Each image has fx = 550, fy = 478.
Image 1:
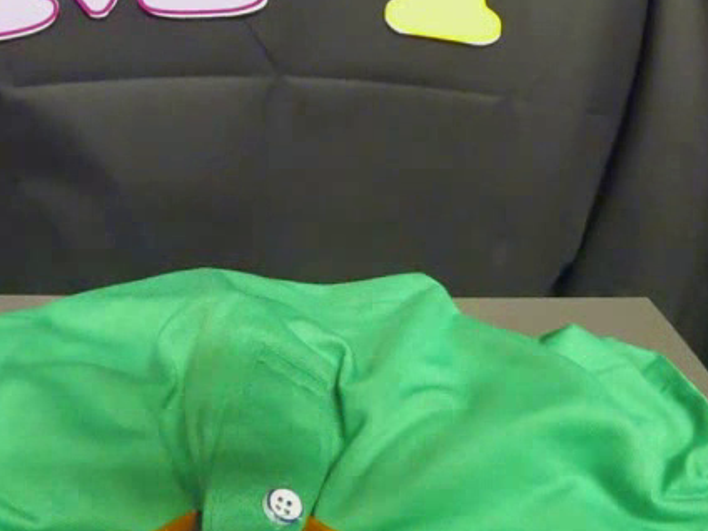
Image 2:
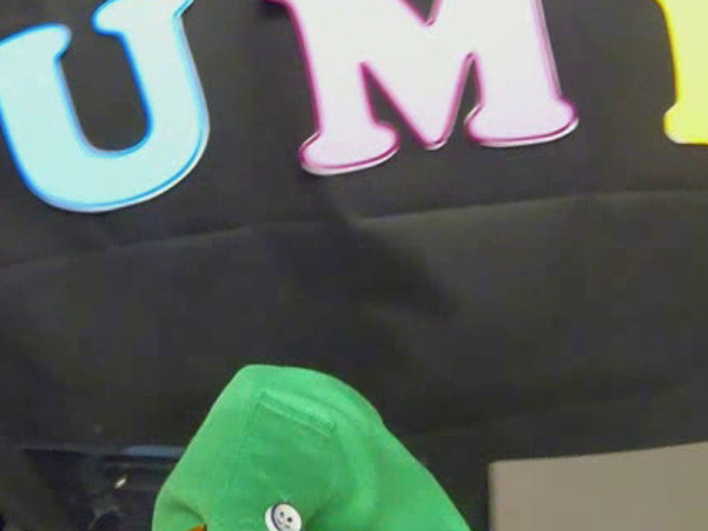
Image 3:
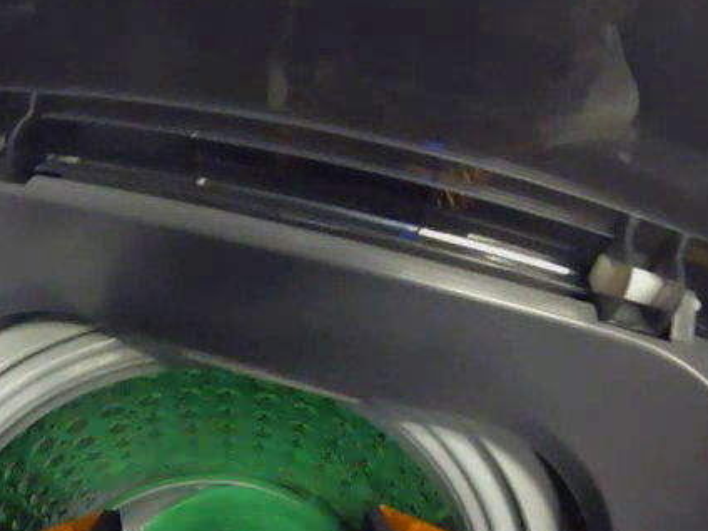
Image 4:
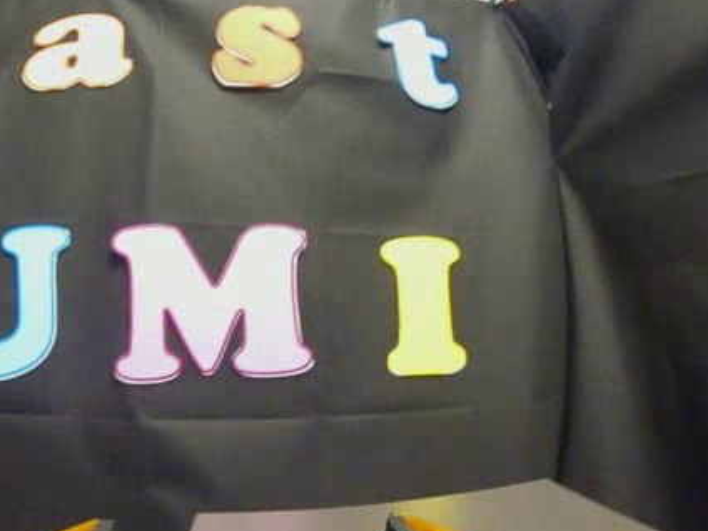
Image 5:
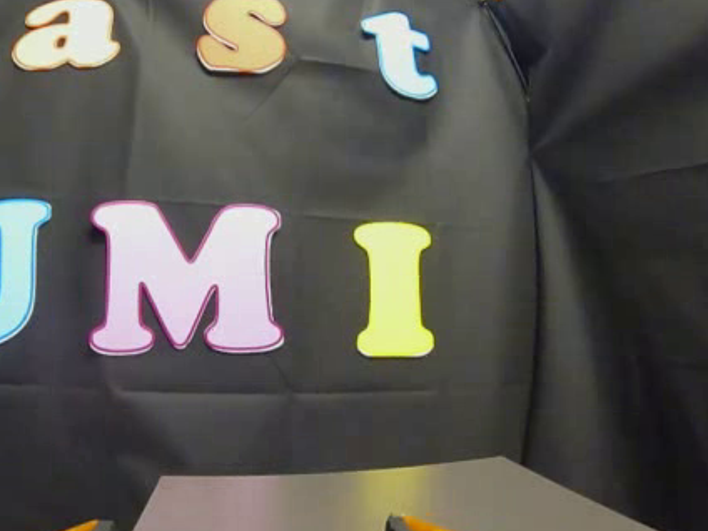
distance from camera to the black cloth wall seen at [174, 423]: 889 mm
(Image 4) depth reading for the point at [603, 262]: 1040 mm
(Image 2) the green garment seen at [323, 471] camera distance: 132 mm
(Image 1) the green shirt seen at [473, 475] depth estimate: 148 mm
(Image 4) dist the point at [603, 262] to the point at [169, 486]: 959 mm
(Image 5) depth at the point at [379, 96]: 1168 mm
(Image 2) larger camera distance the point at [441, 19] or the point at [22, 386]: the point at [22, 386]
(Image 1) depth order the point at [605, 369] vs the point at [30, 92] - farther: the point at [30, 92]
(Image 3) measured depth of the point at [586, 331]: 151 mm
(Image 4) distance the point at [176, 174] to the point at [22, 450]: 649 mm
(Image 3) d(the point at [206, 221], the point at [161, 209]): 15 mm
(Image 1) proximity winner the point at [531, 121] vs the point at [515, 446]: the point at [515, 446]
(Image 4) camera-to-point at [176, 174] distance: 989 mm
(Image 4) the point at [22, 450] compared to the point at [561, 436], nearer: the point at [22, 450]
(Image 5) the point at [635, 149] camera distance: 922 mm
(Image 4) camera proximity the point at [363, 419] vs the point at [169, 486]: the point at [169, 486]
